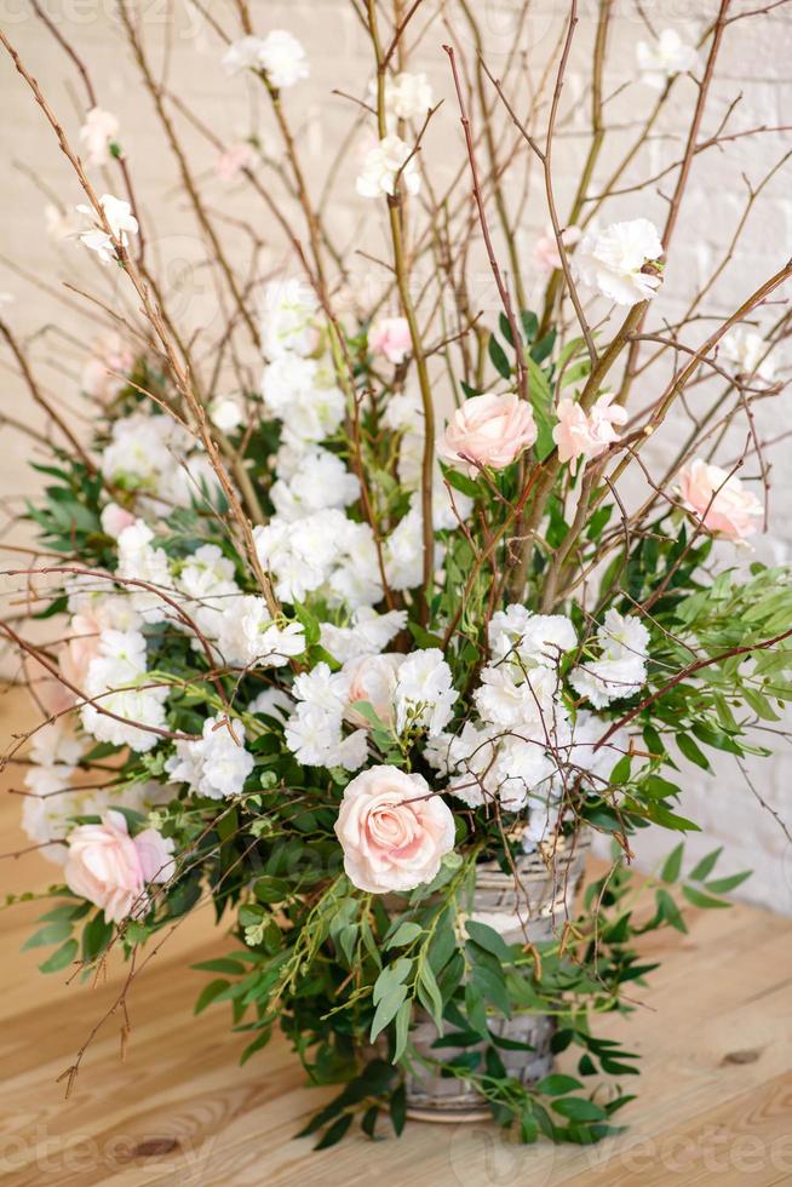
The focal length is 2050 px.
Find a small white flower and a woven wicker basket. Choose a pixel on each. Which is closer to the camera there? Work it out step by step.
Small white flower: at (614, 661), depth ≈ 140.5 cm
Woven wicker basket: at (522, 1027), depth ≈ 160.4 cm
Compare the depths: 140.5 < 160.4
Answer: small white flower
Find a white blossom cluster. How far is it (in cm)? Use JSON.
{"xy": [325, 479], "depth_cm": 160.4}
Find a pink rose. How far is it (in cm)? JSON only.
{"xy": [392, 830], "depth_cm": 134.4}
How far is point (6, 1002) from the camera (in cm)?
189.2
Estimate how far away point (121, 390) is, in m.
1.920
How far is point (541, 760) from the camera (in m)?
1.392
